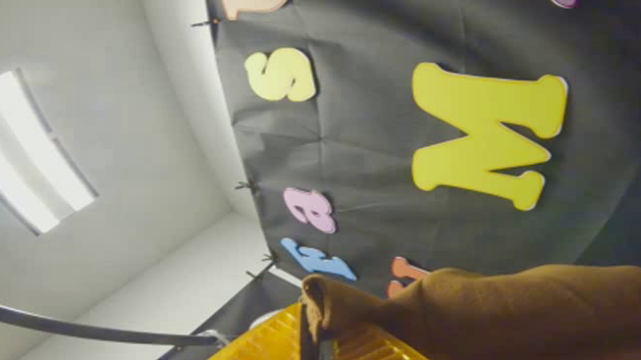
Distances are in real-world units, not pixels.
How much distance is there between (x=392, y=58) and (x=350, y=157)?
28.8 centimetres

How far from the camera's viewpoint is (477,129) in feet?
1.491

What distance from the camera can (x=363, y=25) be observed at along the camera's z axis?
0.449 m

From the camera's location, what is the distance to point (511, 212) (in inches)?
19.96

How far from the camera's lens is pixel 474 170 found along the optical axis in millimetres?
508

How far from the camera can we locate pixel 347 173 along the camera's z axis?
2.341 ft

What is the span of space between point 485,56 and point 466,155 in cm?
22.0

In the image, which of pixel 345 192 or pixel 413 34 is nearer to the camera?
pixel 413 34

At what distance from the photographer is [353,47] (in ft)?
1.624

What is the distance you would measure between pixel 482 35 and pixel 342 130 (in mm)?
392

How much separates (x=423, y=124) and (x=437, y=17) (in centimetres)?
23.7

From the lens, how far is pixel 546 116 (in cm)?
35.0

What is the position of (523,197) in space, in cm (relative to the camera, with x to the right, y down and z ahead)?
(39.5, 2.5, 47.0)

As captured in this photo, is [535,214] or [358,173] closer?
[535,214]

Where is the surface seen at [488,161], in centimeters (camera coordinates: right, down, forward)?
(30.7, -4.7, 47.8)

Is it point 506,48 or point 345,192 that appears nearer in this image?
point 506,48

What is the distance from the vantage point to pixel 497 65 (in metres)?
0.358

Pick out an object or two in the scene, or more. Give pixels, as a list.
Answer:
- long light panel [20,150]
